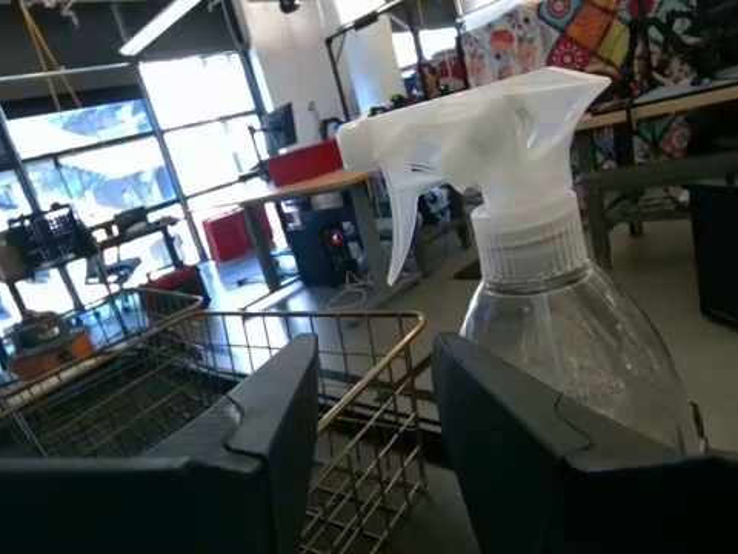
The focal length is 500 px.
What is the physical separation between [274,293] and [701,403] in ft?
9.969

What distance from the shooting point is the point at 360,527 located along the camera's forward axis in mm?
329

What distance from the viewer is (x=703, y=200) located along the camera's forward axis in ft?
6.169

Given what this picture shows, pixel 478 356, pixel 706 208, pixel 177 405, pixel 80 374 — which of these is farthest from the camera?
pixel 706 208

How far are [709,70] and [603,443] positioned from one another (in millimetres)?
3252

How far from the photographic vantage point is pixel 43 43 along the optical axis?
163.90 inches

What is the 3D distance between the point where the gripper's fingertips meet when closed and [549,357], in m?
0.077

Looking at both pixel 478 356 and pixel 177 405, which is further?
pixel 177 405

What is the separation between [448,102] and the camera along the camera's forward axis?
15.9 cm

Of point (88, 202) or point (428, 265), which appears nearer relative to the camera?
point (428, 265)

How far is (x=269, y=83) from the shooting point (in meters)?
4.946

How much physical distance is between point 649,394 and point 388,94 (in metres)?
4.630

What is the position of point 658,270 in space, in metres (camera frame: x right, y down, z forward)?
(1.486, -0.036, 2.648)

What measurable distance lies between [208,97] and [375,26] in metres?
1.915

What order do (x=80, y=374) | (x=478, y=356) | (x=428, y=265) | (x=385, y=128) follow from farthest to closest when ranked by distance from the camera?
(x=428, y=265) > (x=80, y=374) > (x=385, y=128) > (x=478, y=356)

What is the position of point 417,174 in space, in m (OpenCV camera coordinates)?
(0.016, -0.033, 0.165)

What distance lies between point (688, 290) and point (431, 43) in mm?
3904

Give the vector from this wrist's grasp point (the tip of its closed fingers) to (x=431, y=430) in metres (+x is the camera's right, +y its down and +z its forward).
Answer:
(0.044, 0.102, 0.287)

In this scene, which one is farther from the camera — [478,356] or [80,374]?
[80,374]

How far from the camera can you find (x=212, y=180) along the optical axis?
17.192 ft

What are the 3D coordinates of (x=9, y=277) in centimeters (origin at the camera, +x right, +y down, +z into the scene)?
(-271.0, 0.6, 360.8)

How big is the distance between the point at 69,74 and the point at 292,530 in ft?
17.813

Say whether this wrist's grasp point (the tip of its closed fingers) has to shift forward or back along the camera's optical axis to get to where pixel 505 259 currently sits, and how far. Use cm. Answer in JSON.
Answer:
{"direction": "forward", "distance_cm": 5.4}

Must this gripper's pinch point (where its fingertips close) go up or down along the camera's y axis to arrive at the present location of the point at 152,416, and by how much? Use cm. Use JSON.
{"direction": "down", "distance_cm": 15.0}

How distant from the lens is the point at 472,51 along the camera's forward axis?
5.299m

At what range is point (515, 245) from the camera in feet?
0.530

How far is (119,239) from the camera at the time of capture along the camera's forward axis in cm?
462.8
